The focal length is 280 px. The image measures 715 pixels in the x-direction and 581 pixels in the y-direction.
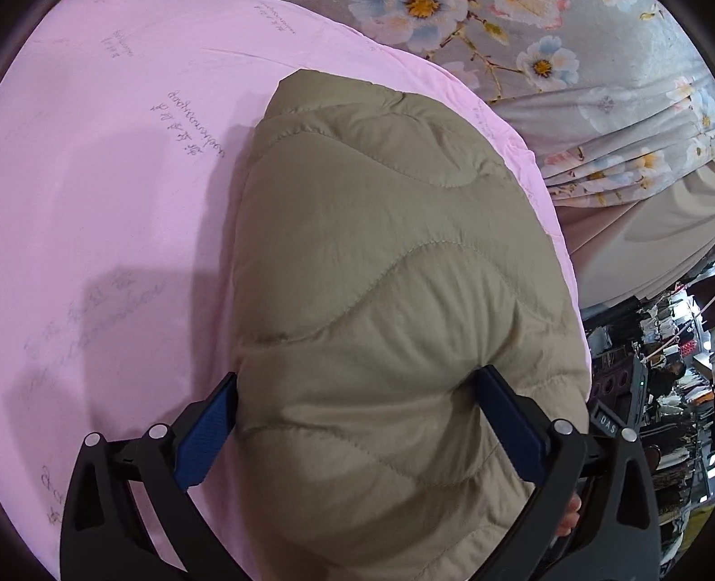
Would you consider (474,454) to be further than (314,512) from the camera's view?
Yes

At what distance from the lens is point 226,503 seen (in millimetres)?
96

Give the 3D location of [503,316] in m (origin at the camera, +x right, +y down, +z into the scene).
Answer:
(0.063, 0.011, 0.108)

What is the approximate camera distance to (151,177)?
0.13 m

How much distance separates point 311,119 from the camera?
0.13 m

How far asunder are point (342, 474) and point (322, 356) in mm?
43

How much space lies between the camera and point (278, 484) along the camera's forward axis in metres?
0.08

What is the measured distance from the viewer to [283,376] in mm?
85

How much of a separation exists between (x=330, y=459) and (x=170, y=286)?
4.51 inches

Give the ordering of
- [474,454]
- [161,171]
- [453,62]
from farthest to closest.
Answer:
[453,62]
[161,171]
[474,454]

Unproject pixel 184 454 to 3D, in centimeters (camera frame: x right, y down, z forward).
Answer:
(-4.9, 4.7, 5.7)

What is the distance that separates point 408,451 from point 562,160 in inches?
35.18

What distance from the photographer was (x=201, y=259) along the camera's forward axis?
0.14m

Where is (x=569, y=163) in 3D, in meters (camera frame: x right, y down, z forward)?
(0.631, -0.376, 0.583)

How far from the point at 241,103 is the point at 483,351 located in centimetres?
26.2

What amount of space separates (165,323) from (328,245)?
0.09m

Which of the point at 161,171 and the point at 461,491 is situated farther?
the point at 161,171

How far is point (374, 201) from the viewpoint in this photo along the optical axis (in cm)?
10.5

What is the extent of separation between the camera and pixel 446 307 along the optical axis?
9.8cm

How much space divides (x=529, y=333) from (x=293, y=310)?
0.10m

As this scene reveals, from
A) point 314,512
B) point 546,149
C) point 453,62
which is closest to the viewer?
point 314,512

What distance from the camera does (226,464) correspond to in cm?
10.5

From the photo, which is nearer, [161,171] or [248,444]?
[248,444]
